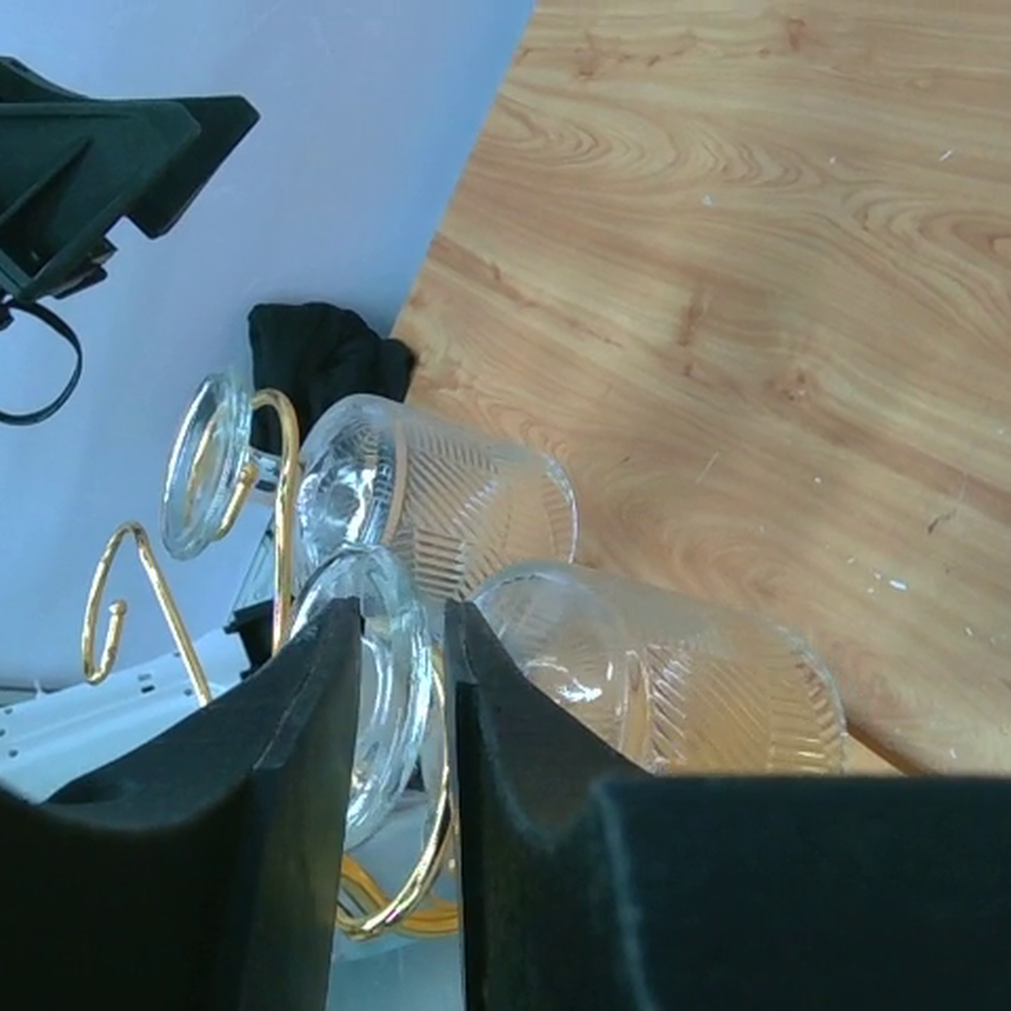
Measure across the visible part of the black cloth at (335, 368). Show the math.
Actual size ~ 14.9 cm
Opposite edges: (253, 368), (411, 368)
Size in the image = 411 - 253 = 158 px
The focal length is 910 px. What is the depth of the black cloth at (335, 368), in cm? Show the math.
Distance = focal length * actual size / size in the image = 910 * 14.9 / 158 = 85.8 cm
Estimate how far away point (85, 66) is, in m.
0.676
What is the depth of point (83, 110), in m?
0.303
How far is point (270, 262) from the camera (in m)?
0.813
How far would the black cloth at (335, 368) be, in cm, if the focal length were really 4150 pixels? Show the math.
Distance = focal length * actual size / size in the image = 4150 * 14.9 / 158 = 391.4 cm
